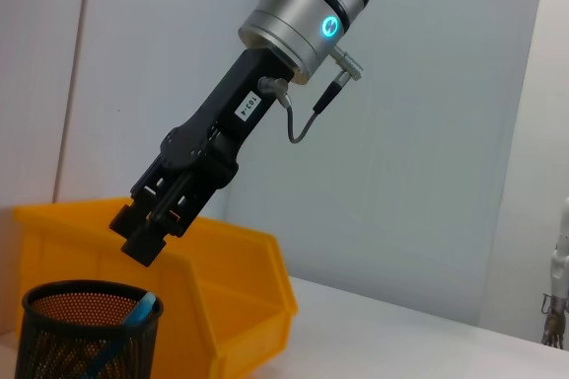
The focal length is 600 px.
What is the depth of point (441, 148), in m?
0.832
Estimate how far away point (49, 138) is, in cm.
55.4
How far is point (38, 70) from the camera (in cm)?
52.9
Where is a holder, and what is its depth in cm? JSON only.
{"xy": [87, 332], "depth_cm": 33.0}
